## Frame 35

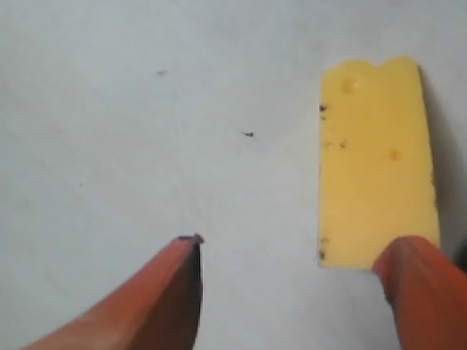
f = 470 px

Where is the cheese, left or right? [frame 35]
Right
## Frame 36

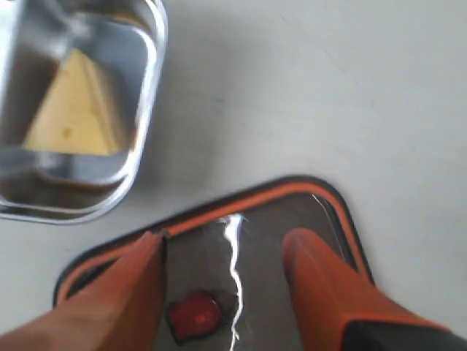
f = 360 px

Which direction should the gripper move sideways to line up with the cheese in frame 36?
Left
